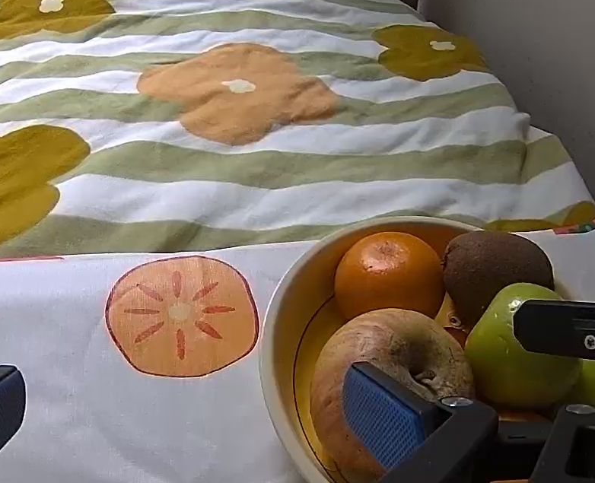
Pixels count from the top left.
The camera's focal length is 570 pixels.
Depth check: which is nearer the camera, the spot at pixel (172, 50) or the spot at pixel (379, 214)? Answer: the spot at pixel (379, 214)
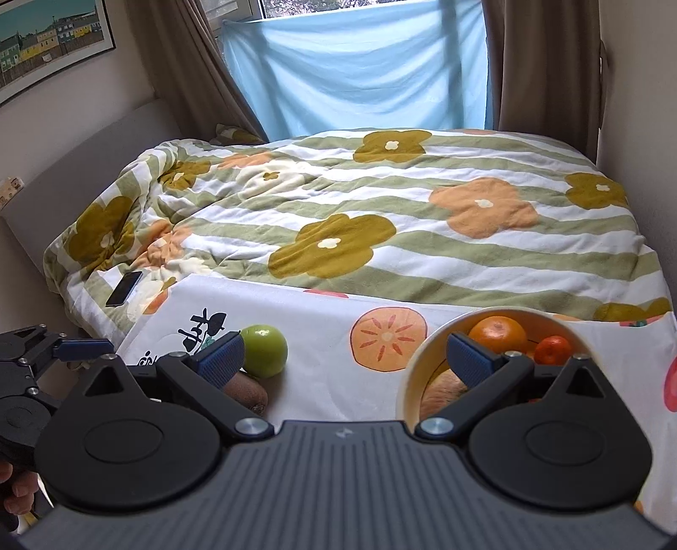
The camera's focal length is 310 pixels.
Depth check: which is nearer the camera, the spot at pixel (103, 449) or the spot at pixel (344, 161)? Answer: the spot at pixel (103, 449)
